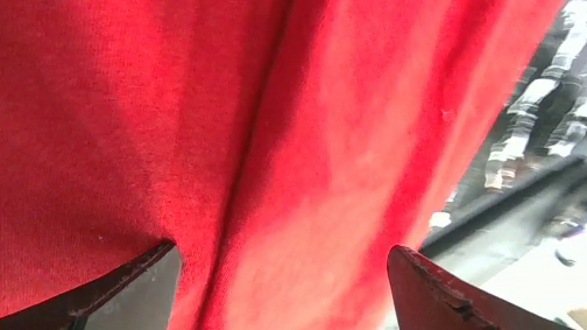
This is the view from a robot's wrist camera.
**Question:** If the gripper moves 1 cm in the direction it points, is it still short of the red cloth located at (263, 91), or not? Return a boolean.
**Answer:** True

